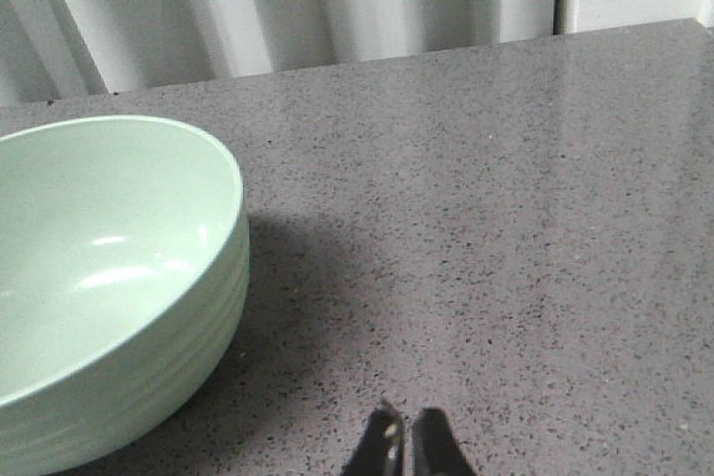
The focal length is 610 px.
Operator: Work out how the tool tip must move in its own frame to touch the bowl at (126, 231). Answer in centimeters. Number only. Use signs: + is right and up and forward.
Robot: (-15.8, -2.4, 24.8)
